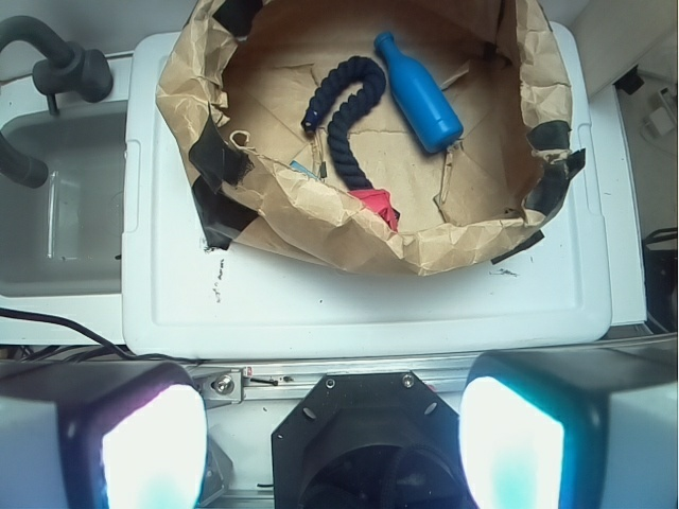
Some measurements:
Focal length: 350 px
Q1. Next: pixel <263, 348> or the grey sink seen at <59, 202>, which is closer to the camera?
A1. pixel <263, 348>

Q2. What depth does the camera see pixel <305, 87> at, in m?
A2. 0.294m

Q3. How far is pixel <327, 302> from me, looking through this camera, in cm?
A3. 28.5cm

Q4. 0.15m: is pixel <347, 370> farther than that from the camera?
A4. yes

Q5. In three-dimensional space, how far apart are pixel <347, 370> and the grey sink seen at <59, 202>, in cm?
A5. 34.1cm

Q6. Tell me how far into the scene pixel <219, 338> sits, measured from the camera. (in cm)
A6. 28.3cm

